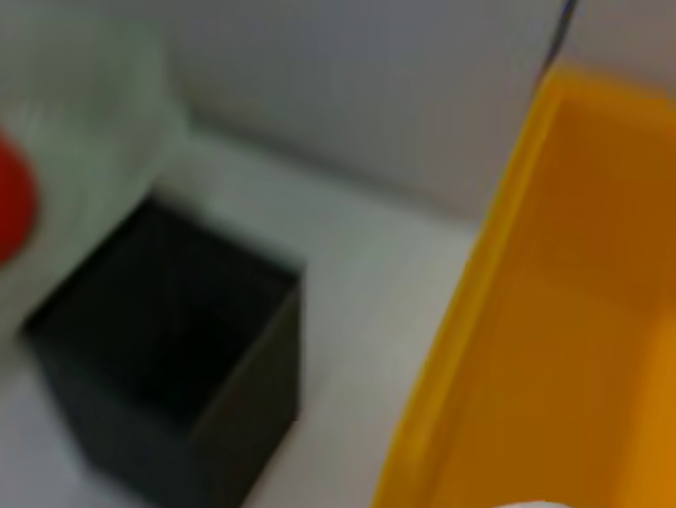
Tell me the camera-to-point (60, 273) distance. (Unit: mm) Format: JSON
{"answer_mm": 394}

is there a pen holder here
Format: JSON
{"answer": true}

